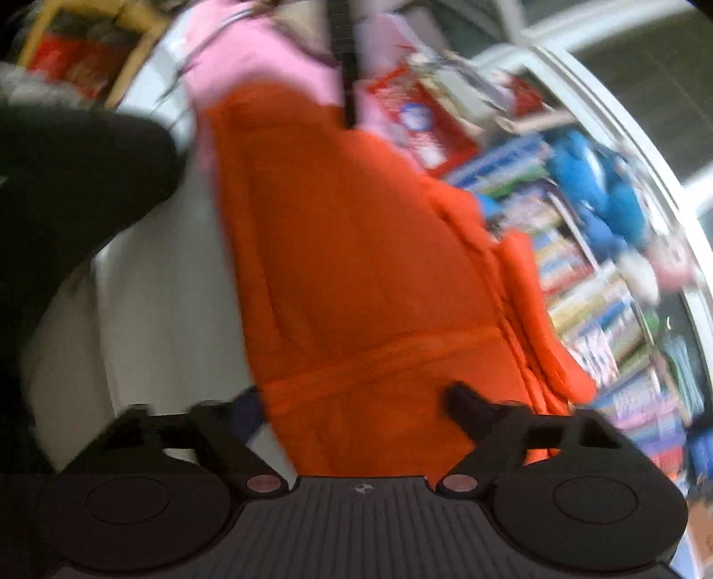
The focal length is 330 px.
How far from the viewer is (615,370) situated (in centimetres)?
54.6

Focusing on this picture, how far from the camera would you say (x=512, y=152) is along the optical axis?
2.125 feet

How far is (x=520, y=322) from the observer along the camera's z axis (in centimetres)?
37.3

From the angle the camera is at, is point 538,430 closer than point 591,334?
Yes

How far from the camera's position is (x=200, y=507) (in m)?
0.05

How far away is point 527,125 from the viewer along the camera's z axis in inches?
24.29

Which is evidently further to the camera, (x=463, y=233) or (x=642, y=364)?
(x=642, y=364)

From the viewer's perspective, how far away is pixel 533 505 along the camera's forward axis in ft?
0.15

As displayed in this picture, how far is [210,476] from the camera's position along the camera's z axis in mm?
56

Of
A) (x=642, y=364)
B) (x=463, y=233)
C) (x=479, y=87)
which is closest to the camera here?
(x=463, y=233)

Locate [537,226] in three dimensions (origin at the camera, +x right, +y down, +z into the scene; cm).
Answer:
(39.2, -18.3, 66.7)

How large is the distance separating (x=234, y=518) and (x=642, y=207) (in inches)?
32.88

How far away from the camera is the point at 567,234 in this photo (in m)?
0.64

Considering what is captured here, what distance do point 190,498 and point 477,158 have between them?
2.613 feet

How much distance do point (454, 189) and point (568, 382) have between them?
31.4 centimetres

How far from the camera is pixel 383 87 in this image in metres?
0.78

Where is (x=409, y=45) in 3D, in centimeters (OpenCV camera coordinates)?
(12.3, -70.7, 68.8)

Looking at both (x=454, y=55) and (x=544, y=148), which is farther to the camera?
(x=454, y=55)

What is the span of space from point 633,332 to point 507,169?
1.563 feet

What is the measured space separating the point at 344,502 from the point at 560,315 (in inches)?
30.22

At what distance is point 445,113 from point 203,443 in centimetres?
83.2

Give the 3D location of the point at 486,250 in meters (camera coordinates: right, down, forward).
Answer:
(0.156, -0.073, 0.402)

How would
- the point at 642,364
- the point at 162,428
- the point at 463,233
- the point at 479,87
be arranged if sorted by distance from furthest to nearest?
1. the point at 479,87
2. the point at 642,364
3. the point at 463,233
4. the point at 162,428
